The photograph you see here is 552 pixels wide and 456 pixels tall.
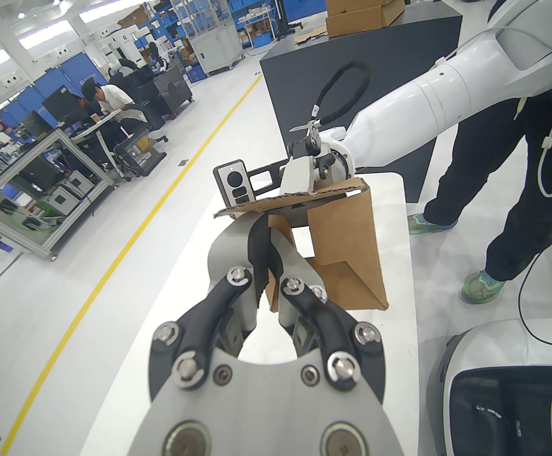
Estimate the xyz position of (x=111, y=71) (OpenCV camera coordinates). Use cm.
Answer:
(-258.3, -258.4, 313.2)

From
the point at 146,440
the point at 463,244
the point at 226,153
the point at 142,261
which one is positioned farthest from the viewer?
the point at 226,153

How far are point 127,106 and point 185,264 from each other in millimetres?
3140

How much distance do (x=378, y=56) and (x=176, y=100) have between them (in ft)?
13.48

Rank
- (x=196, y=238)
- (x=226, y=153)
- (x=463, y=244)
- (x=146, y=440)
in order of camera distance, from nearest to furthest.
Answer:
(x=146, y=440) → (x=196, y=238) → (x=463, y=244) → (x=226, y=153)

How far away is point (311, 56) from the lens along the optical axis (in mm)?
786

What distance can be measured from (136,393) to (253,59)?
6110 mm

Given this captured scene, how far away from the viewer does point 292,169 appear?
0.500ft

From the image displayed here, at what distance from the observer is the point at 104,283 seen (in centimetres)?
166.3

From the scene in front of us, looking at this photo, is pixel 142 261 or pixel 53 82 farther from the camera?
pixel 53 82

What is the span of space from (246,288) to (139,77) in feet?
15.64

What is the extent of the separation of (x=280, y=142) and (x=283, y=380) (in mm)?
2271

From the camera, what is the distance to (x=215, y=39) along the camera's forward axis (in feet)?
13.91

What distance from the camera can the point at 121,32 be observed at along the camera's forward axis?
3.11 metres

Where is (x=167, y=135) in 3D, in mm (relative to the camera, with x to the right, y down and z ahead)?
(-1684, -1566, 3369)

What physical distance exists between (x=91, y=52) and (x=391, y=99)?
266.88 inches

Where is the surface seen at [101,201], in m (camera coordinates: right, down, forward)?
(-2.230, -0.380, 2.653)

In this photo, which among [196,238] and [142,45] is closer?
[196,238]

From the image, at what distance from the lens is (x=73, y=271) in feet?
6.27

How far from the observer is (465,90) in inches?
9.13

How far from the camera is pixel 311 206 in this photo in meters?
0.14

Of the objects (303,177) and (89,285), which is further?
(89,285)

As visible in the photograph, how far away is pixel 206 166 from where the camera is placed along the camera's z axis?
89.79 inches
